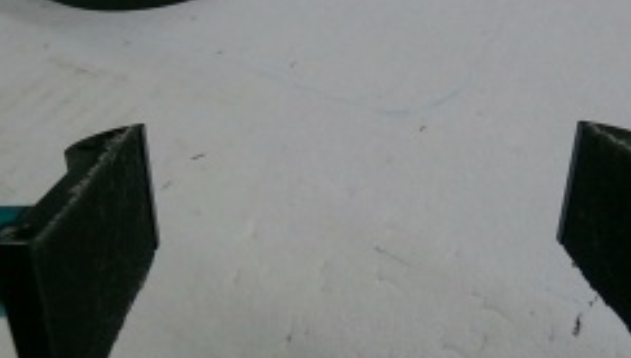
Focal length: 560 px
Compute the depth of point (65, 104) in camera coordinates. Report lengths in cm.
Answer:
24.8
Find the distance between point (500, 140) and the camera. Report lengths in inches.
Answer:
8.7
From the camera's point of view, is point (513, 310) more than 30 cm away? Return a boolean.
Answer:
False
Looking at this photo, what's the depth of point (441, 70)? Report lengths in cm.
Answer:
25.4
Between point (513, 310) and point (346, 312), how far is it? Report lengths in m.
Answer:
0.051
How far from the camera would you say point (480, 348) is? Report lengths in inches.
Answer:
6.3
